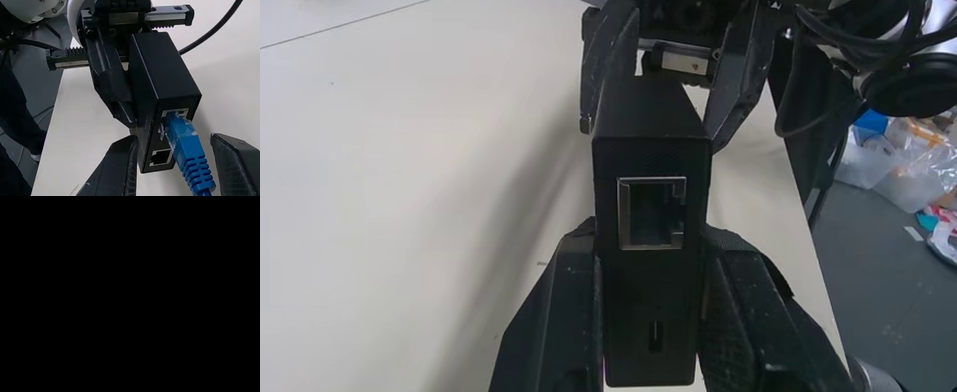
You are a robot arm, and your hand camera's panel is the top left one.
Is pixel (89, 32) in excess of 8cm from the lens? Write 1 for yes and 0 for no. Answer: 1
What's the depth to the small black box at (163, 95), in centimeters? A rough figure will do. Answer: 11cm
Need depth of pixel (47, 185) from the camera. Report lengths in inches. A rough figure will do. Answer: 9in
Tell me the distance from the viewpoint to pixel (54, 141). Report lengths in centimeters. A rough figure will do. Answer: 26cm
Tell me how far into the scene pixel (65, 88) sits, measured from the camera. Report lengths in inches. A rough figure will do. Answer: 13in
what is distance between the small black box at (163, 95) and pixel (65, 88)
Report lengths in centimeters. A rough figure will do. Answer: 23cm
